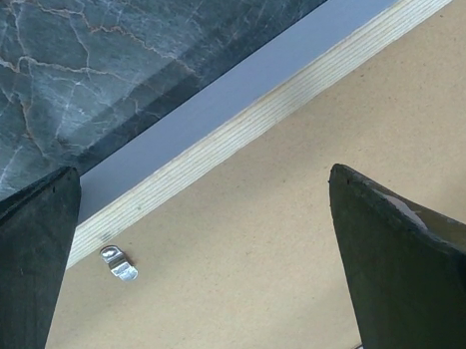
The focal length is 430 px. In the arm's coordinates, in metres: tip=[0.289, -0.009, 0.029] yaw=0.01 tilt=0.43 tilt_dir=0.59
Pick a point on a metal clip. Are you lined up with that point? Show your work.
Metal clip: pixel (123, 270)
Where the gripper would land: (194, 162)
Error right in the picture ≈ -0.032 m
Error up in the picture ≈ -0.060 m
Picture right, in the arm's axes = (cos(yaw), sin(yaw)) = (cos(0.01), sin(0.01)) = (1.000, 0.010)
Picture up, in the arm's axes = (-sin(yaw), cos(yaw)) = (-0.010, 1.000)
Move = error right × picture right + error up × picture up = -0.032 × (1.000, 0.010) + (-0.060) × (-0.010, 1.000) = (-0.031, -0.060) m
Goal = tip + move = (0.289, -0.009) + (-0.031, -0.060) = (0.258, -0.069) m
Distance to move = √((-0.031)² + (-0.060)²) = 0.068 m
Lined up (within 0.02 m)? 0.068 ≥ 0.02, so no
